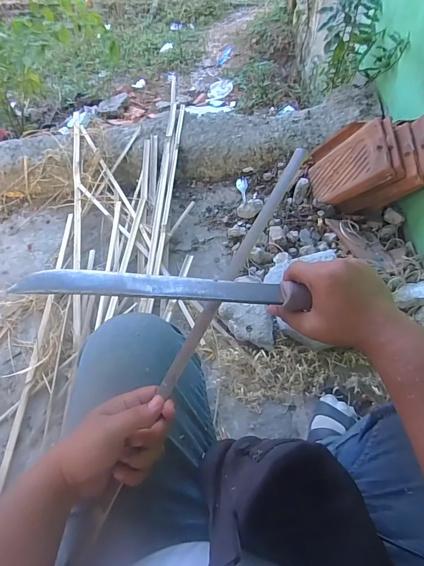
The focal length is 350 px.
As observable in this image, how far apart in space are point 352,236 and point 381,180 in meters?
0.166

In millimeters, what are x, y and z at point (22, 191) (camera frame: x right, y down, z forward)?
(-622, -299, 1124)

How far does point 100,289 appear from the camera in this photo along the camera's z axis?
37.2 centimetres

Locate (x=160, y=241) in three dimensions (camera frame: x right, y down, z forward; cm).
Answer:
(-14.7, -11.8, 99.8)

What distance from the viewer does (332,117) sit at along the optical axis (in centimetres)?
114.3

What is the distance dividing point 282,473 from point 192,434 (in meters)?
0.133

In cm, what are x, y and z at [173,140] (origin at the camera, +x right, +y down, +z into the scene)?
(-13.0, -47.1, 115.1)

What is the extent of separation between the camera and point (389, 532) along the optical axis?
14.15 inches

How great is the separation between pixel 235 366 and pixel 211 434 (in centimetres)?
40.2

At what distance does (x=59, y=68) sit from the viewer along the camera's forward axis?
2183 mm

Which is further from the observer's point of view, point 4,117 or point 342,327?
point 4,117

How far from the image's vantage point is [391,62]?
103.9 centimetres

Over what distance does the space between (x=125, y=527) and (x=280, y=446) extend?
7.50 inches

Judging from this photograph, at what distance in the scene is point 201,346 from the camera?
2.904ft

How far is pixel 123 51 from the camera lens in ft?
7.362

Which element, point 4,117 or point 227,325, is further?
point 4,117

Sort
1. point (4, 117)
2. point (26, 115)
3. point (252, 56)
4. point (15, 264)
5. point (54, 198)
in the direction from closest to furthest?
point (15, 264) → point (54, 198) → point (4, 117) → point (26, 115) → point (252, 56)

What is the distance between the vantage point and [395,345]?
34.3 centimetres

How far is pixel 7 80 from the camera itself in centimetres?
145.7

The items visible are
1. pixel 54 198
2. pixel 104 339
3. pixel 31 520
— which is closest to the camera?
pixel 31 520

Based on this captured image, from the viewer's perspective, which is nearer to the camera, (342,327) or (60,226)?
(342,327)

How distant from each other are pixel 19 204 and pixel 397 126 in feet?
3.753

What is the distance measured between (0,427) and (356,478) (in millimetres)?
745
